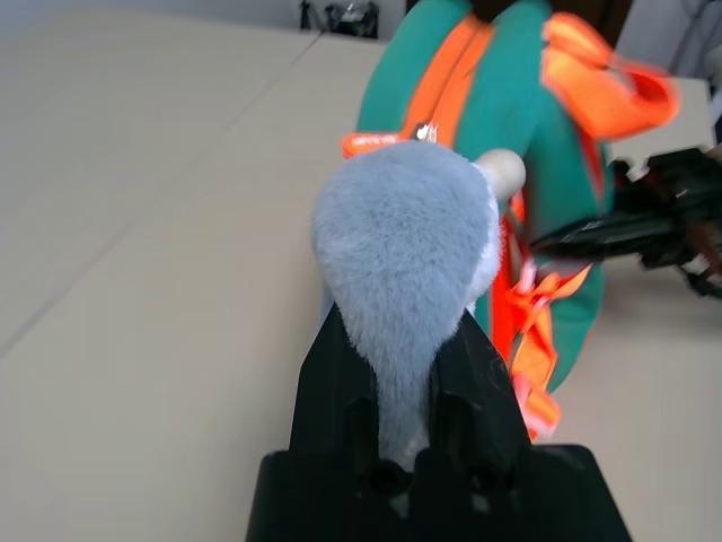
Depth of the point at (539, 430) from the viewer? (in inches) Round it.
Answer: 10 inches
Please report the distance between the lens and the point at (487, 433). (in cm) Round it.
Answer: 7 centimetres
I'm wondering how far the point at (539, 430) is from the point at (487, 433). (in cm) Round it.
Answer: 22 centimetres
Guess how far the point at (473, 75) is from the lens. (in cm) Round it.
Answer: 18 centimetres
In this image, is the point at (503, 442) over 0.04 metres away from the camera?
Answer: yes
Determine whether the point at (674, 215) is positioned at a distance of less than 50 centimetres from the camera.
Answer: yes
